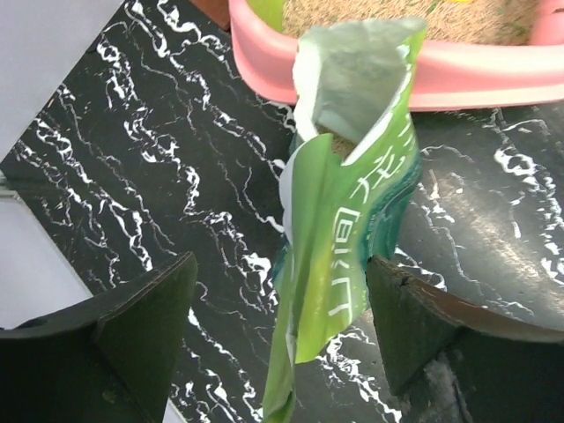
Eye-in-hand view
distance, fingertips to the green bag seen at (344, 206):
3.5 inches
the litter box seen at (459, 75) distance to camera:
11.1 inches
